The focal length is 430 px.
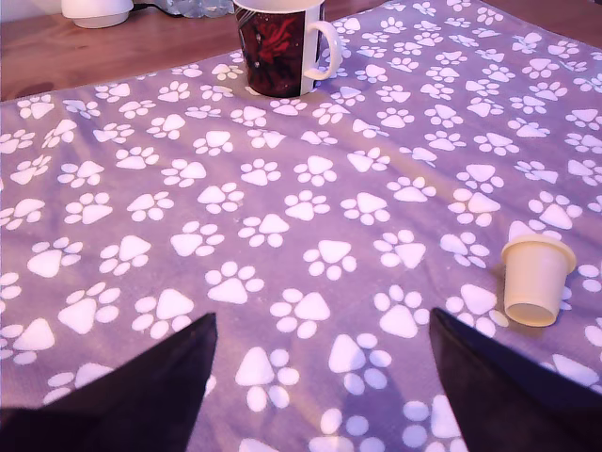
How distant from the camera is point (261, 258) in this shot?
0.879ft

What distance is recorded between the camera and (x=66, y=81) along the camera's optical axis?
1.439 feet

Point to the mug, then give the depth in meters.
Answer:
[279, 47], 0.374 meters

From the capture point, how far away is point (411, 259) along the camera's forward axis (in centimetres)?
26.7

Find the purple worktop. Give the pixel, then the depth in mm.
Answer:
[282,188], 315 mm

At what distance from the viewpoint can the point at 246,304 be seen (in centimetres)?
24.4

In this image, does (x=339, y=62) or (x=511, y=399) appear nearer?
(x=511, y=399)

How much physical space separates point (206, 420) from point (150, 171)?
7.81 inches

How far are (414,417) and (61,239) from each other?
23.8 centimetres

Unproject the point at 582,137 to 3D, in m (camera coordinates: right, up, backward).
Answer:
(0.238, 0.075, -0.361)

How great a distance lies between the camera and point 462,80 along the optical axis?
17.10 inches

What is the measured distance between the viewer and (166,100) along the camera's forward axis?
1.329 feet

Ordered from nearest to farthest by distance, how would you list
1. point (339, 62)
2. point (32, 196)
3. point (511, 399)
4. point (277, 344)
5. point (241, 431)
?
1. point (511, 399)
2. point (241, 431)
3. point (277, 344)
4. point (32, 196)
5. point (339, 62)

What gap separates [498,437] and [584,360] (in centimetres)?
16.4

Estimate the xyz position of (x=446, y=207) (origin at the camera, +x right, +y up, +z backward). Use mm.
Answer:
(103, 13, -301)

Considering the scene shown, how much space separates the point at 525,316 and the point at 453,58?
33.8cm

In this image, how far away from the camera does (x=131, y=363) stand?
9.9 cm

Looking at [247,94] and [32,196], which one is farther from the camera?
[247,94]

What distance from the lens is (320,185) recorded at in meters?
0.32
